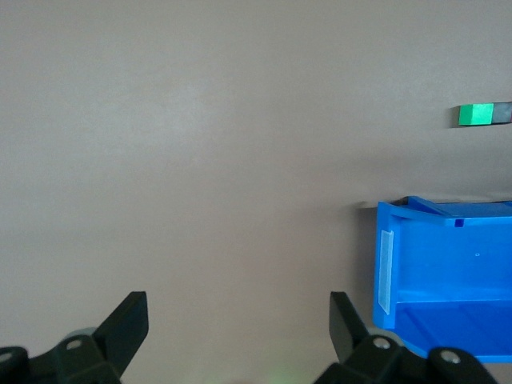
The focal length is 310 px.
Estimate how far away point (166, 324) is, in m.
0.658
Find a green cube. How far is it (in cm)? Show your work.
Location: (474, 114)
Edges: (476, 104), (476, 124)
Size in the image = 124 - 104 = 20 px
Real size ≈ 3.4 cm
Distance = focal length · real size / size in the image = 310 · 3.4 / 20 = 52.7 cm
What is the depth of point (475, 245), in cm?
60.3
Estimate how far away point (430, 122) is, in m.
0.563
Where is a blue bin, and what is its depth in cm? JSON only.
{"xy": [443, 295], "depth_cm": 62.5}
